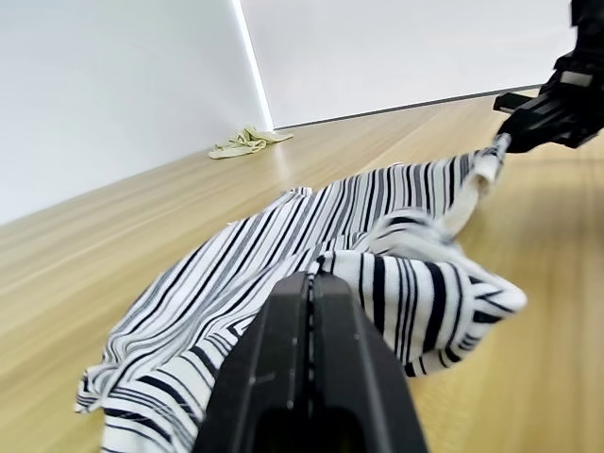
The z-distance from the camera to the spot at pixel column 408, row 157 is 46.4 cm.
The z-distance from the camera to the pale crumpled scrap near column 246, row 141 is 82.9 cm.
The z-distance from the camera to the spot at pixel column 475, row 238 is 24.0 cm.
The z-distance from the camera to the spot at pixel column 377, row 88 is 90.1 cm.
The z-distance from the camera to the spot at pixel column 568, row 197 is 26.4 cm.
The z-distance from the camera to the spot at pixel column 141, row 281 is 29.3 cm.
